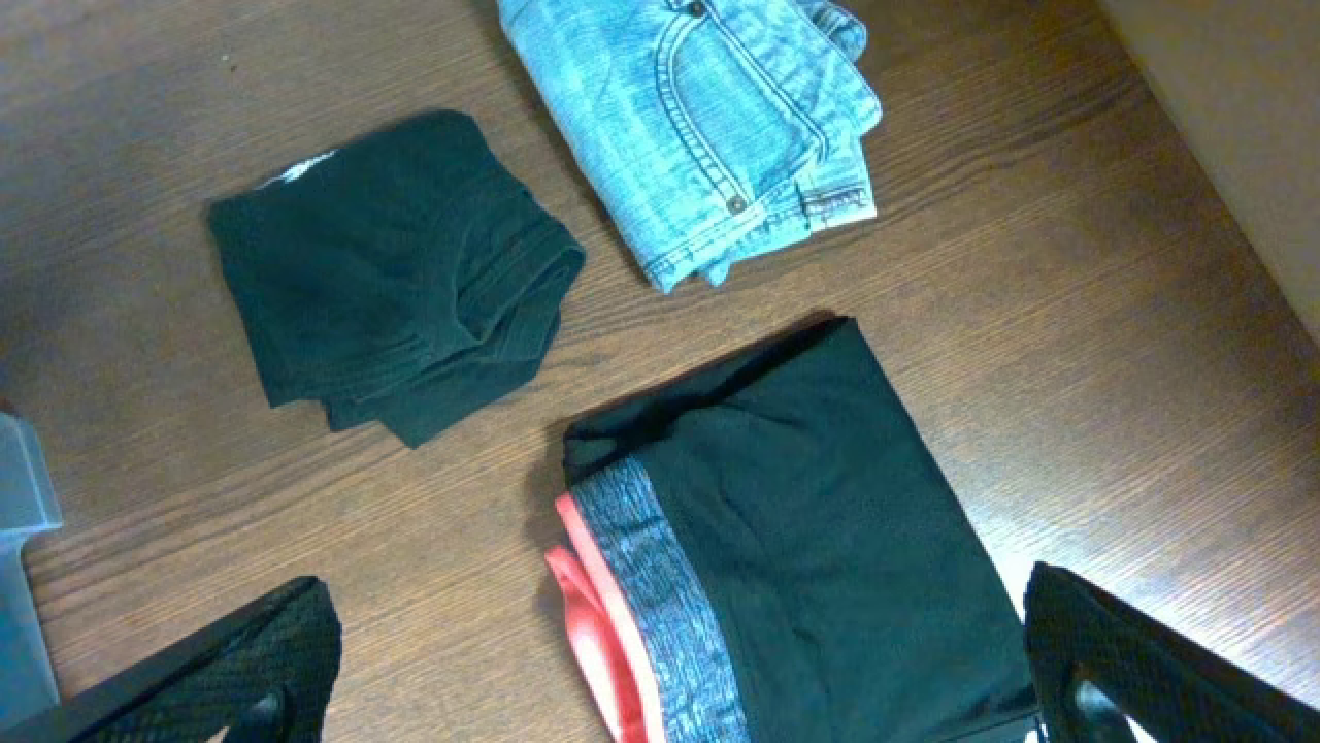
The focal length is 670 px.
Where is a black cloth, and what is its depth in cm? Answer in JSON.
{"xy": [813, 512], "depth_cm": 33.5}
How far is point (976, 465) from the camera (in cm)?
36.3
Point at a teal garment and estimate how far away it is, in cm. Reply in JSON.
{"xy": [401, 261], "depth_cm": 33.6}
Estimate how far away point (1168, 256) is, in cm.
38.8
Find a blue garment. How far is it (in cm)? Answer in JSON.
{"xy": [712, 102], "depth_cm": 35.0}
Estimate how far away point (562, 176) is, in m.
0.382
